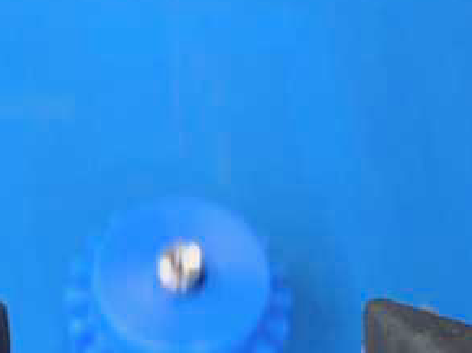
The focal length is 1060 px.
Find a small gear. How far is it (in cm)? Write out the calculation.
Pixel: (178, 298)
Endpoints: (75, 351), (285, 281)
Size in the image = sqrt((285 - 75)^2 + (351 - 281)^2) = 221 px
Real size: about 6.4 cm
Depth = focal length * real size / size in the image = 1060 * 6.4 / 221 = 30.7 cm
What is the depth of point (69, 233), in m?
0.346
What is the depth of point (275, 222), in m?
0.352
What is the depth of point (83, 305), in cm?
30.2
